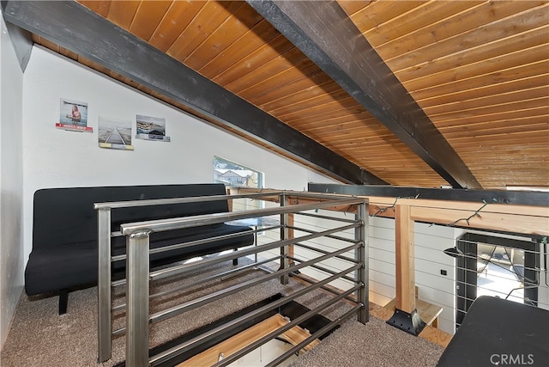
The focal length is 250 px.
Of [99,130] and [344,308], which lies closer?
[344,308]

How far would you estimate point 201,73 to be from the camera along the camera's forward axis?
2.37 m

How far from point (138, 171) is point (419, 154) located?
3019 mm

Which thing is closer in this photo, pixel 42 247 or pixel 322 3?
pixel 322 3

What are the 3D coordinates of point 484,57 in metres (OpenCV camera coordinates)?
(1.32, -0.79, 1.57)

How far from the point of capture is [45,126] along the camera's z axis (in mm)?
2279

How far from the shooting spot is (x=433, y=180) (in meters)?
3.96

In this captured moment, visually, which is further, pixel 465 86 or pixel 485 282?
pixel 485 282

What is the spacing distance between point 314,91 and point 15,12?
7.00 ft

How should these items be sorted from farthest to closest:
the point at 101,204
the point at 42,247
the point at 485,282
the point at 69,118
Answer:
the point at 485,282 → the point at 69,118 → the point at 42,247 → the point at 101,204

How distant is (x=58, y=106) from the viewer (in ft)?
7.67

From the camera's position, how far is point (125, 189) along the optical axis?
2.44m

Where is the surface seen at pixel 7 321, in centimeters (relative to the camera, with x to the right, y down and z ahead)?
(-156, 81, 146)

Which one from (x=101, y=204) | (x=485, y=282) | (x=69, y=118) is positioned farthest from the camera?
(x=485, y=282)

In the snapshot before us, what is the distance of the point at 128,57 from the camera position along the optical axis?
1.93 metres

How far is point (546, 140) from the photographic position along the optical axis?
2295mm

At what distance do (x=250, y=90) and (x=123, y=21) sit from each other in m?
1.14

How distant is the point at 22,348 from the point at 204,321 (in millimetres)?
930

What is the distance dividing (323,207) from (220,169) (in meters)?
2.38

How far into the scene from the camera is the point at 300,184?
14.5 feet

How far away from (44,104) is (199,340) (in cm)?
260

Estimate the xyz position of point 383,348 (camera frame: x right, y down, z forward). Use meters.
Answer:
(0.58, 0.88, 1.35)

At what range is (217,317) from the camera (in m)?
1.65
